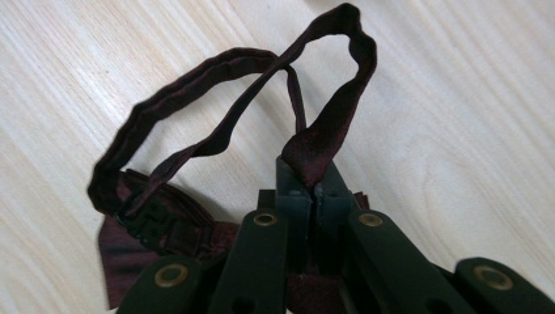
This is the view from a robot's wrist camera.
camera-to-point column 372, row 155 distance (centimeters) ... 13.4
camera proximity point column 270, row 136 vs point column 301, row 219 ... point column 301, row 219
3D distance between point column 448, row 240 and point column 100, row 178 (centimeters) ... 16.2
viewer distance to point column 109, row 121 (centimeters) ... 13.4
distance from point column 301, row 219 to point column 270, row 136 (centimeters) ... 6.1
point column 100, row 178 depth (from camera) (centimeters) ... 12.1
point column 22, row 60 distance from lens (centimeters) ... 13.3
